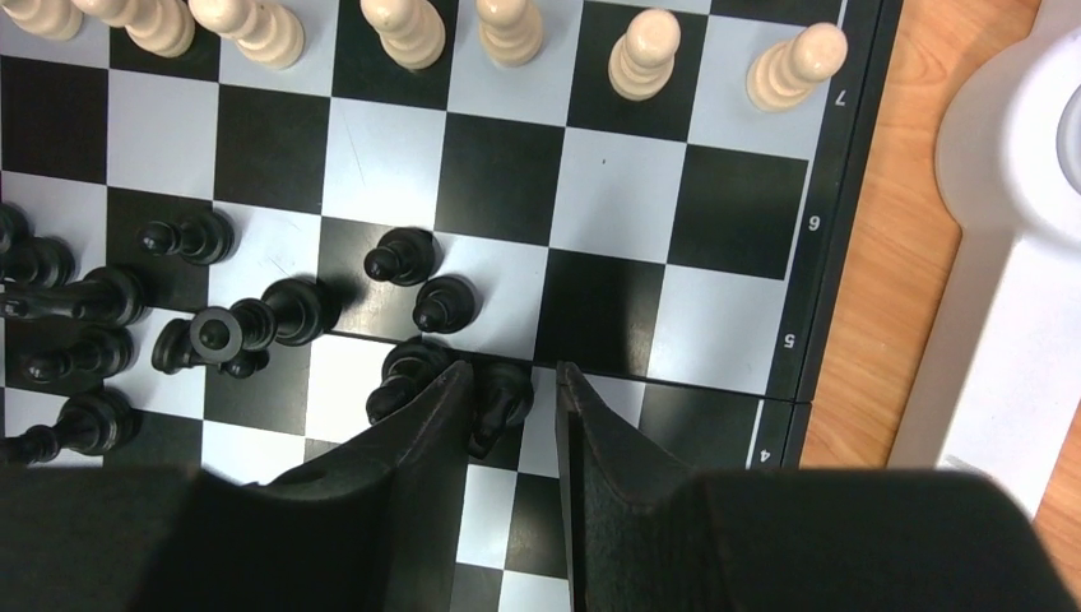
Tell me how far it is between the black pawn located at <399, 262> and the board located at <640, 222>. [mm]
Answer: About 63 millimetres apart.
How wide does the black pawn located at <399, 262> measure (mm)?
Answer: Roughly 15 millimetres.
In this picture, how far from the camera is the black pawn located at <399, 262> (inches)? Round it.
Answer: About 5 inches.
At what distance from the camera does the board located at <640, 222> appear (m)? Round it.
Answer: That's 0.15 metres.
